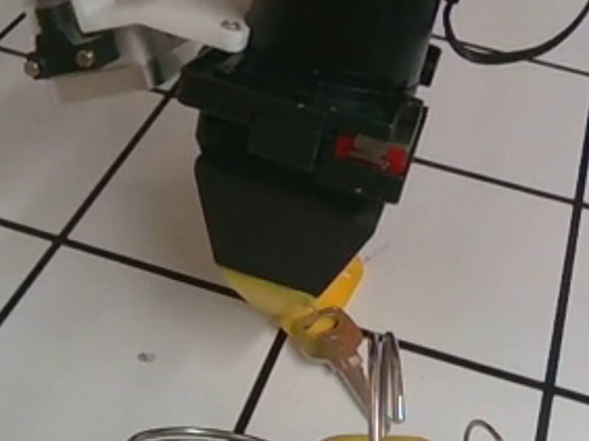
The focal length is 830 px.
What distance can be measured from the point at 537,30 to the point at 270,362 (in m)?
0.262

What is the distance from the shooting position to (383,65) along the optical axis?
9.22 inches

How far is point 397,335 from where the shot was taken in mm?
315

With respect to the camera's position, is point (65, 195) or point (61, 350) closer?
point (61, 350)

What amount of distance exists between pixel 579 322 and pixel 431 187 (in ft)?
0.294

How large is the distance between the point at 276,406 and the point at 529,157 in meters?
0.175

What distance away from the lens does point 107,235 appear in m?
0.345

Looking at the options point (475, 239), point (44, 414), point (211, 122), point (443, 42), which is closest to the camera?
point (211, 122)

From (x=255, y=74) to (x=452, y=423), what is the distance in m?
0.143

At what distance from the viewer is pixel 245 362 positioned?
1.003 feet

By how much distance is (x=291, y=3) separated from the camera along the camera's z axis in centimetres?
22.9

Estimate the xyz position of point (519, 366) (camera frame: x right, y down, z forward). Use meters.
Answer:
(0.084, 0.055, 0.306)

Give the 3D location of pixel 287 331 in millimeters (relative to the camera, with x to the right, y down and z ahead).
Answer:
(-2, 41, 314)

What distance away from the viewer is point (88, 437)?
28.5cm

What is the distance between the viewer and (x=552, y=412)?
29.4cm

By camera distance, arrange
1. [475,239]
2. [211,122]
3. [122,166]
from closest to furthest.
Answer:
[211,122], [475,239], [122,166]

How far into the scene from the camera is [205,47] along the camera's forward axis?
0.796 feet

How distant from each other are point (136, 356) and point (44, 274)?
0.177 ft

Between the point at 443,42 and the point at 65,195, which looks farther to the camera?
the point at 443,42

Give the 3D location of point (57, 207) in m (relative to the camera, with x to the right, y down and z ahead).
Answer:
(-0.098, -0.006, 0.354)

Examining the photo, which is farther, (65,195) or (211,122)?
(65,195)

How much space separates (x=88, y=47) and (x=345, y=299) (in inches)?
5.23

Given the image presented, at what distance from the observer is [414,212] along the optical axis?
358mm
